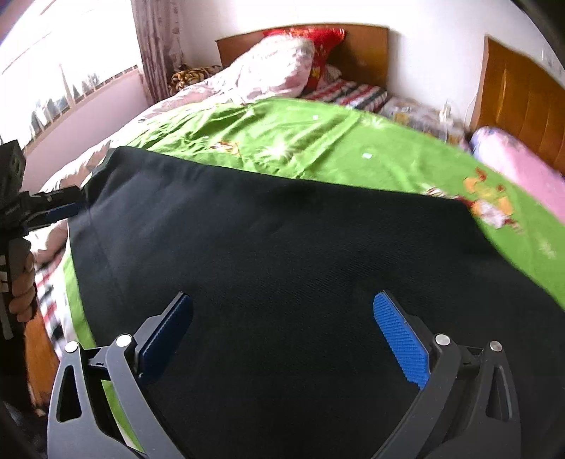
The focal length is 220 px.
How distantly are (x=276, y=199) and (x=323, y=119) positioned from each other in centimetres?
25.6

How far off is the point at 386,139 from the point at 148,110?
1287 millimetres

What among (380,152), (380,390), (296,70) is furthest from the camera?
(296,70)

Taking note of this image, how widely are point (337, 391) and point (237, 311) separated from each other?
0.08m

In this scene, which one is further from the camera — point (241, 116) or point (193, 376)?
point (241, 116)

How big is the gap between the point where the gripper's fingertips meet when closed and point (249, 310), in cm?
2.9

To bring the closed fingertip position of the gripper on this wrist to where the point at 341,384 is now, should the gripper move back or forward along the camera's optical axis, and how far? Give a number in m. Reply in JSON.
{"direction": "back", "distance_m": 0.027}

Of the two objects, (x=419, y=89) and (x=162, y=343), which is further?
(x=419, y=89)

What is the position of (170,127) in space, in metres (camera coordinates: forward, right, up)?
(0.404, -0.255, 0.243)

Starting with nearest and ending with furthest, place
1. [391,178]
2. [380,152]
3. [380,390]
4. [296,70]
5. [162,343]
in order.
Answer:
1. [162,343]
2. [380,390]
3. [391,178]
4. [380,152]
5. [296,70]

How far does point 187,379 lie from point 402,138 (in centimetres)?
41.6

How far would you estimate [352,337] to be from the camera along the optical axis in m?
0.12

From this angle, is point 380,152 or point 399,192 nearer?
point 399,192

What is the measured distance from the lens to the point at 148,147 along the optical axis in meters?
0.36

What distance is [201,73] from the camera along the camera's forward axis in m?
1.49

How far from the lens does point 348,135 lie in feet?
1.03

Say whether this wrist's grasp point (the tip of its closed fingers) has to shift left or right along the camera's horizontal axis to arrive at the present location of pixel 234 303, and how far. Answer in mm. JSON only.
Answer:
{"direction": "left", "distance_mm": 34}

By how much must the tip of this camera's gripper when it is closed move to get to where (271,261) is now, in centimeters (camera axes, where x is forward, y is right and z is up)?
(3.0, -0.9, 1.7)

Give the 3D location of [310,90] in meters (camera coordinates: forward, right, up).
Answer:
(1.000, 0.152, 0.789)

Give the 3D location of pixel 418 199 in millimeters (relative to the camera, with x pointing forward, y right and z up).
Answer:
(165, 120, 32)

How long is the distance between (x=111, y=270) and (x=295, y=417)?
0.21 m

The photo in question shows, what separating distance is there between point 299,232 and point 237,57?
6.808 feet

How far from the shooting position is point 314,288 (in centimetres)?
14.2

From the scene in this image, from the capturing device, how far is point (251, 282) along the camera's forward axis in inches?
5.92

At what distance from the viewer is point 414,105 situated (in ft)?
3.22

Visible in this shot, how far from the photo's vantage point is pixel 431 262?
0.451 feet

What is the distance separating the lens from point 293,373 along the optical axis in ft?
0.36
